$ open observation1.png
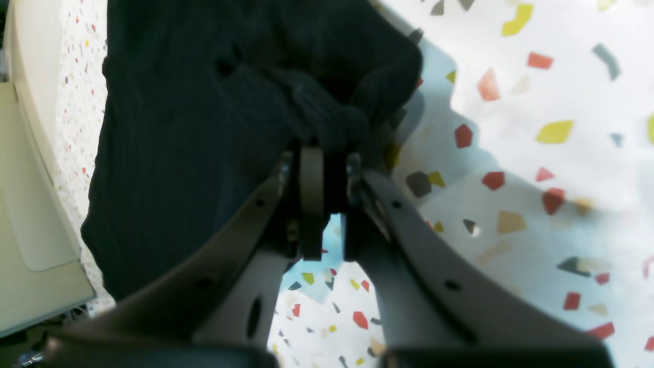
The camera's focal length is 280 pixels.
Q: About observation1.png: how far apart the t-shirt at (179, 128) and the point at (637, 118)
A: About 29.3 centimeters.
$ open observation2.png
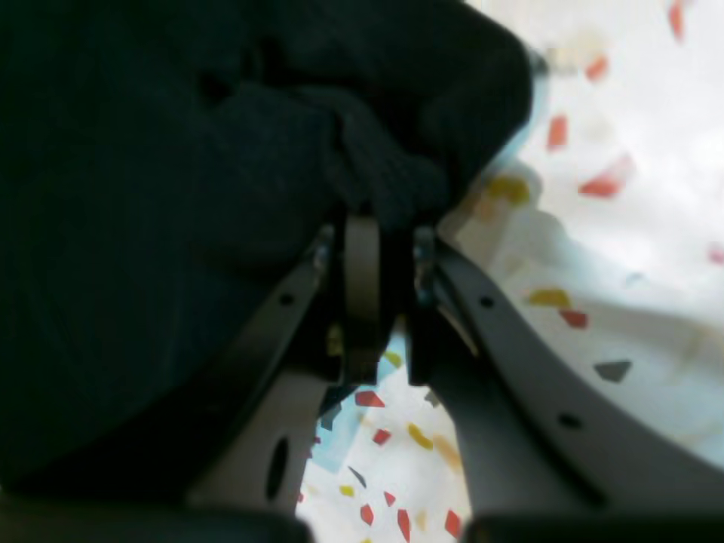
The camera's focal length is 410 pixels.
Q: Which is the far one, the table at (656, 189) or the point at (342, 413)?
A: The point at (342, 413).
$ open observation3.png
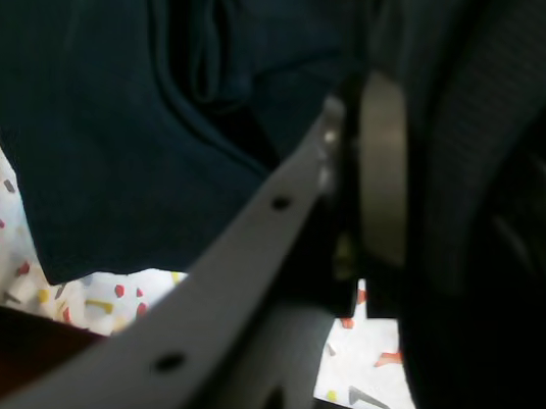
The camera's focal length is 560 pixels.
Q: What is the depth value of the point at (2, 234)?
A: About 47.3 centimeters.
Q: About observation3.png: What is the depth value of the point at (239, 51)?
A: About 23.3 centimeters.
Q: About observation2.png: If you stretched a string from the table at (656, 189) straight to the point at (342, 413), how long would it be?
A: About 14.5 centimeters.
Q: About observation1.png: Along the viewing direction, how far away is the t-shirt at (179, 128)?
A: About 25.4 centimeters.
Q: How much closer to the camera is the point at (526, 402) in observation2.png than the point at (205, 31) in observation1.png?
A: 15.0 centimeters.
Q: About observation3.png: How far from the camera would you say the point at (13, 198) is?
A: About 44.4 centimeters.
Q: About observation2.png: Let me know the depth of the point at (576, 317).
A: About 11.8 centimeters.
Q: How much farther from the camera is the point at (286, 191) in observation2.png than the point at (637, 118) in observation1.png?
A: 4.8 centimeters.
